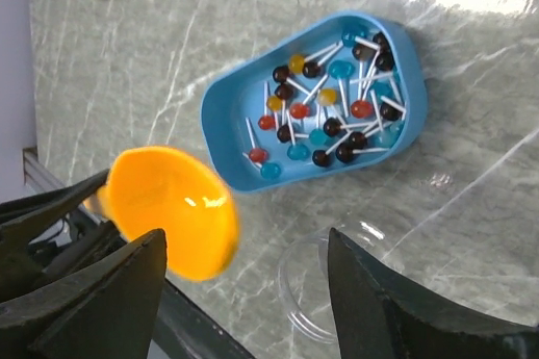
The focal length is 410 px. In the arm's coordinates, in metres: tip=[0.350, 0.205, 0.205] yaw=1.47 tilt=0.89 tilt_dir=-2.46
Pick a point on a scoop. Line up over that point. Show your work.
Scoop: pixel (158, 186)
Going straight down, the gripper lands at: (434, 155)
Gap right in the picture ~ -0.084 m
Gap up in the picture ~ -0.001 m
Picture right, in the arm's axes = (cos(yaw), sin(yaw)) = (cos(1.47), sin(1.47)) = (0.101, 0.995)
Picture up, in the arm's axes = (-sin(yaw), cos(yaw)) = (-0.995, 0.101)
Move = gap right * picture right + gap up * picture up = -0.084 * (0.101, 0.995) + (-0.001) * (-0.995, 0.101) = (-0.007, -0.084) m
Target = tip + move = (0.350, 0.205) + (-0.007, -0.084) = (0.343, 0.121) m
Length of the move = sqrt((-0.007)**2 + (-0.084)**2) = 0.084 m
Already lined up (within 0.02 m)? 0.084 >= 0.02, so no
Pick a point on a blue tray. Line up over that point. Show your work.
Blue tray: pixel (234, 98)
Going straight down, the gripper lands at: (434, 155)
Gap right in the picture ~ -0.180 m
Gap up in the picture ~ 0.031 m
Picture right, in the arm's axes = (cos(yaw), sin(yaw)) = (cos(1.47), sin(1.47)) = (0.101, 0.995)
Picture up, in the arm's axes = (-sin(yaw), cos(yaw)) = (-0.995, 0.101)
Move = gap right * picture right + gap up * picture up = -0.180 * (0.101, 0.995) + 0.031 * (-0.995, 0.101) = (-0.049, -0.176) m
Target = tip + move = (0.350, 0.205) + (-0.049, -0.176) = (0.301, 0.029) m
Length of the move = sqrt((-0.049)**2 + (-0.176)**2) = 0.183 m
Already lined up (within 0.02 m)? 0.183 >= 0.02, so no
